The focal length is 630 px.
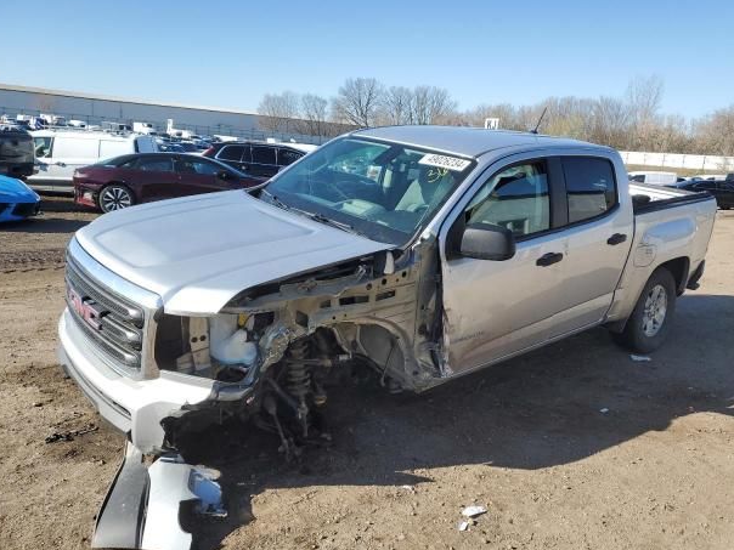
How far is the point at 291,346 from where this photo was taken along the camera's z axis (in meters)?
3.52

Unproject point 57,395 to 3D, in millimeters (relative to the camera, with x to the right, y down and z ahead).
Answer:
(-2100, 817, 4296)

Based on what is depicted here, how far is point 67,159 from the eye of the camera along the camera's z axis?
15.4 meters

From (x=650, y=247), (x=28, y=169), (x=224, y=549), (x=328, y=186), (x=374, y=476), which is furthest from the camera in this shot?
(x=28, y=169)

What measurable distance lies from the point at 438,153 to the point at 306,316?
1684 millimetres

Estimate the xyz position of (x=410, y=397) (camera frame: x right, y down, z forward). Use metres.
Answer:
(0.32, 0.92, 4.70)

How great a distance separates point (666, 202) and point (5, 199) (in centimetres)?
1029

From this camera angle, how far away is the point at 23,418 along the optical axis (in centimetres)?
395

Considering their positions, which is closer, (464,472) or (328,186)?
(464,472)

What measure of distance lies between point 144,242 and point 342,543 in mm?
1887

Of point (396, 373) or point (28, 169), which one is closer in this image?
point (396, 373)

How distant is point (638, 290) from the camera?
5.61 metres

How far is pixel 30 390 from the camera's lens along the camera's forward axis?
14.2ft

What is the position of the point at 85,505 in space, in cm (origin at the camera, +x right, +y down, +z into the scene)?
(-141, 116, 317)

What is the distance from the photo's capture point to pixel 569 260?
4.59 m

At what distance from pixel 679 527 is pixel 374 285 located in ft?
6.98

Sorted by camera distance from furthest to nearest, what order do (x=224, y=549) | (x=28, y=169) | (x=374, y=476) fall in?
(x=28, y=169)
(x=374, y=476)
(x=224, y=549)

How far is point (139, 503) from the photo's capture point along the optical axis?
3027 millimetres

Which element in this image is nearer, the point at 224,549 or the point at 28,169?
the point at 224,549

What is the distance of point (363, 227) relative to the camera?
388cm

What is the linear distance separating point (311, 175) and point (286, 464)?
214 cm

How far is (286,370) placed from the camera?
360 cm

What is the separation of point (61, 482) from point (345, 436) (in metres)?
1.64
